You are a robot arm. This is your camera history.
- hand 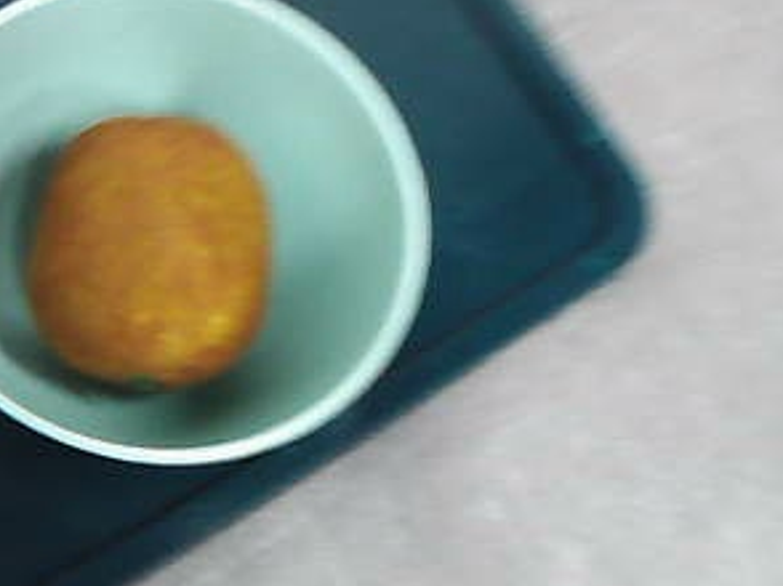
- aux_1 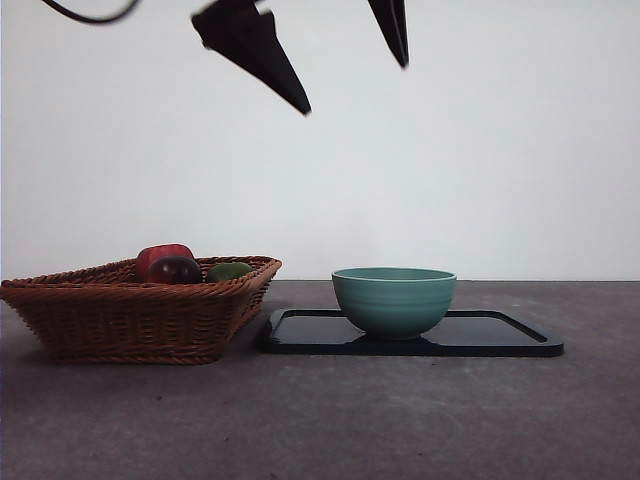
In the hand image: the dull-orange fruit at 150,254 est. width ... 2 in
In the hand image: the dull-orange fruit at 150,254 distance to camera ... 11 in
